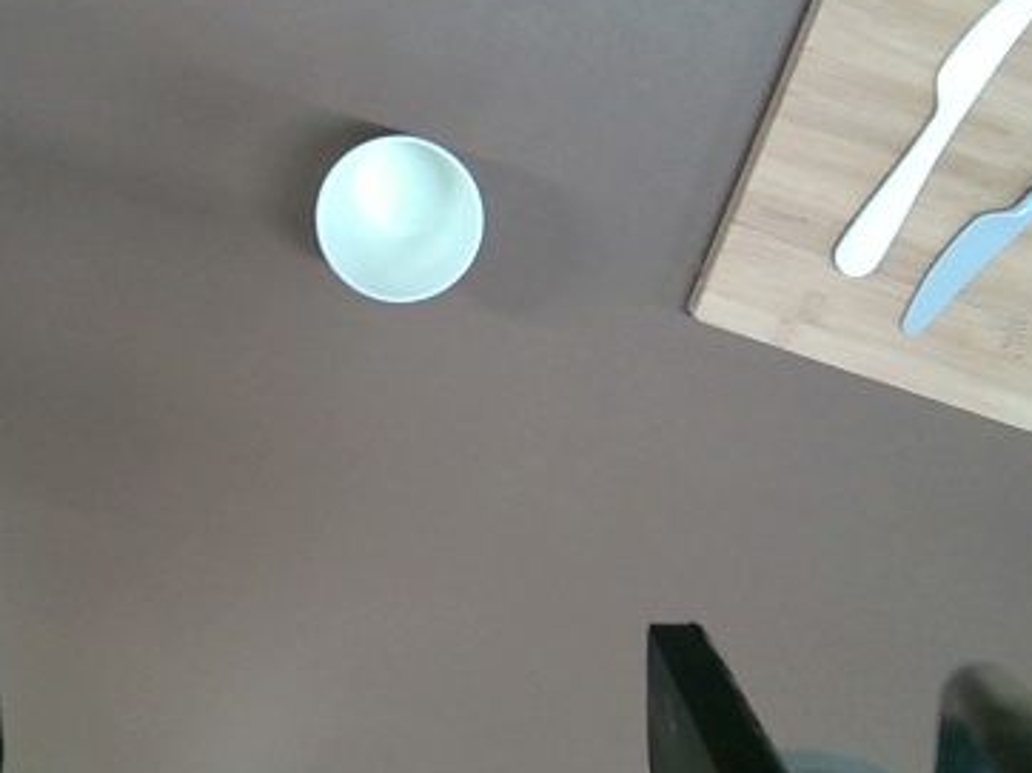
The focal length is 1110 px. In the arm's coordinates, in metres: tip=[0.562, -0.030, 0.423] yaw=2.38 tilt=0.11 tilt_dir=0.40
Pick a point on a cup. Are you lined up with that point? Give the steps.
Cup: pixel (397, 206)
Spot straight below the gripper: (399, 185)
Offset right in the picture ≈ -0.001 m
Offset up in the picture ≈ -0.011 m
Picture right, in the arm's axes = (cos(yaw), sin(yaw)) = (cos(2.38), sin(2.38)) = (-0.724, 0.690)
Picture up, in the arm's axes = (-sin(yaw), cos(yaw)) = (-0.690, -0.724)
Move = offset right × picture right + offset up × picture up = -0.001 × (-0.724, 0.690) + (-0.011) × (-0.690, -0.724) = (0.008, 0.007) m
New position = tip + move = (0.562, -0.030) + (0.008, 0.007) = (0.570, -0.023) m
Length of the move = √(0.008² + 0.007²) = 0.011 m
Lined up (within 0.02 m)? 0.011 < 0.02, so yes
